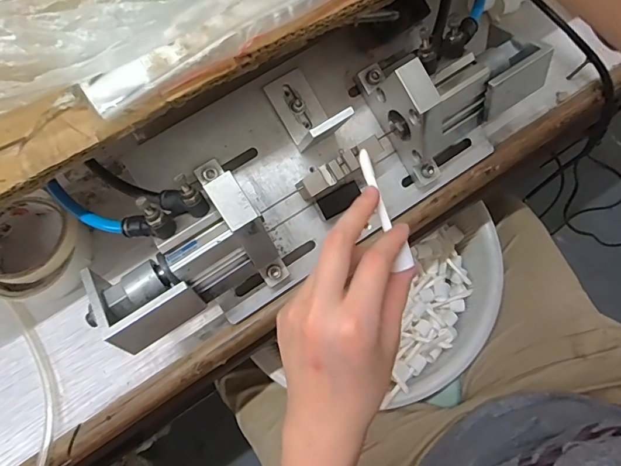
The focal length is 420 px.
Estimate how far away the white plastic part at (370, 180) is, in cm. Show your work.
Opposite edges: (365, 148), (403, 271)
True size ≈ 8.4 cm
Apparent size = sqrt((403 - 365)^2 + (271 - 148)^2) = 129 px
Depth = focal length * true size / apparent size = 420 * 8.4 / 129 = 27.3 cm
